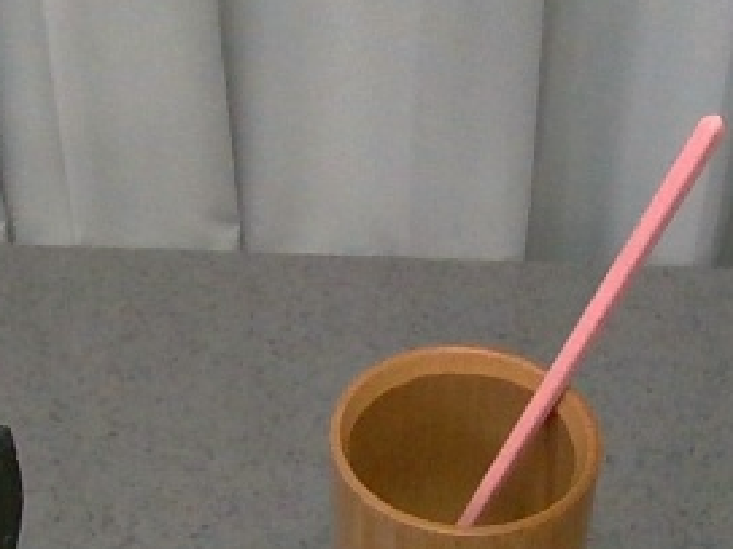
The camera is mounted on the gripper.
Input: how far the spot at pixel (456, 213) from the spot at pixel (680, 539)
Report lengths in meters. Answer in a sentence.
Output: The distance from the spot at pixel (456, 213) to the spot at pixel (680, 539) is 0.23m.
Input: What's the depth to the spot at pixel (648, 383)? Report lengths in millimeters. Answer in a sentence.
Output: From the lens, the spot at pixel (648, 383) is about 542mm away.
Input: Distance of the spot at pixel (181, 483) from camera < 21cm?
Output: no
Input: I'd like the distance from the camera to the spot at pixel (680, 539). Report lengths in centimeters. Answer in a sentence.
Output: The camera sees the spot at pixel (680, 539) at a depth of 46cm.
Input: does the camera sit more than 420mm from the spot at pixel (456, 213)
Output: yes
